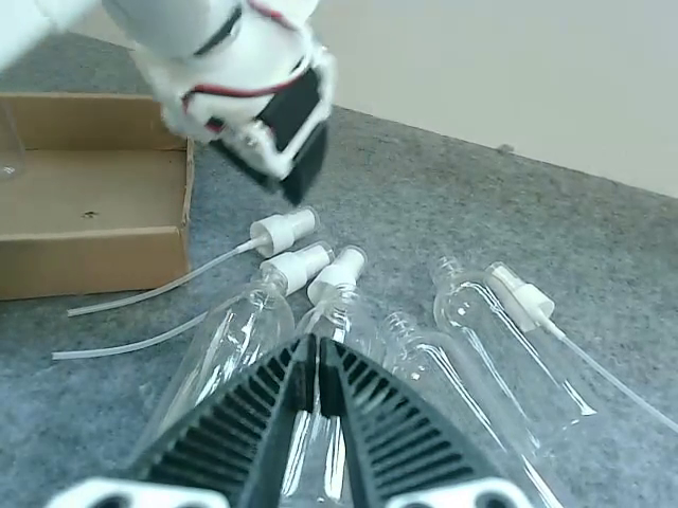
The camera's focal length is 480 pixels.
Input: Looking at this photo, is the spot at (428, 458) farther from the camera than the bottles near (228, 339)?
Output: nope
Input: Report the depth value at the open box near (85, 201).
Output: around 301 mm
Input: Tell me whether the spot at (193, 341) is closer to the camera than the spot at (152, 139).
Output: yep
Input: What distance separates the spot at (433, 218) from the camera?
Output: around 342 mm
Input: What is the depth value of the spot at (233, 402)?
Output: around 97 mm
